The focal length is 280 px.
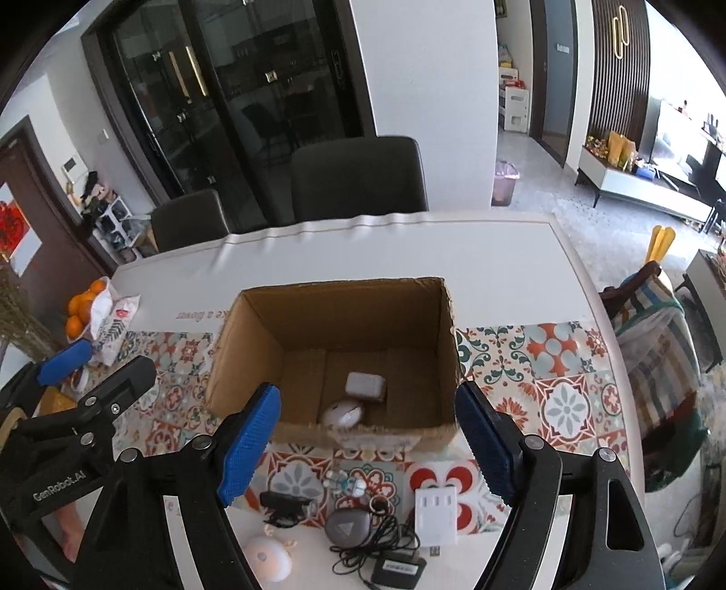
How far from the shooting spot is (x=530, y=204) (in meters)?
1.684

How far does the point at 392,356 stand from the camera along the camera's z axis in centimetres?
38.1

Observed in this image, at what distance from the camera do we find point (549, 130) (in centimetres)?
234.4

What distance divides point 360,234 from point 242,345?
1.176 ft

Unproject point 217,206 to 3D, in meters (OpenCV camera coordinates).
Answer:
(-0.422, -0.298, 0.667)

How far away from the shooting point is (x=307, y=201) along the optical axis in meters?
0.760

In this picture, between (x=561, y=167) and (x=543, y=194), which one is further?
(x=561, y=167)

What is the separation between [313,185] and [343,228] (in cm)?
24.8

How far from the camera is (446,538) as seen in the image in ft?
0.756

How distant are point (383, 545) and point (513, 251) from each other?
52.4 cm

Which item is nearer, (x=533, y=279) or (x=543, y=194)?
(x=533, y=279)

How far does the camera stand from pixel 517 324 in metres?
0.390

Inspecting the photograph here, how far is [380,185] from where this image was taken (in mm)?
703

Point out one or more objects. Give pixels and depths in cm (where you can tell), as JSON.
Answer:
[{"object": "black cable", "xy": [377, 545]}, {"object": "white round gadget", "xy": [268, 558]}, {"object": "open cardboard box", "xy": [345, 313], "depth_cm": 31.8}, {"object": "small white case", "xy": [365, 386], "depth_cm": 32.7}, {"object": "white mouse", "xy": [343, 414], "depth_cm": 32.6}, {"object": "white plug block", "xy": [436, 511], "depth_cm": 25.4}]

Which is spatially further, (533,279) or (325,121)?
(325,121)

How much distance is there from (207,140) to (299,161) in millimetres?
1162

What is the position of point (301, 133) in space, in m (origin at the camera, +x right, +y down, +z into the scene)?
(-0.351, -0.965, 1.253)

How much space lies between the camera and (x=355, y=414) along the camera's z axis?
328mm
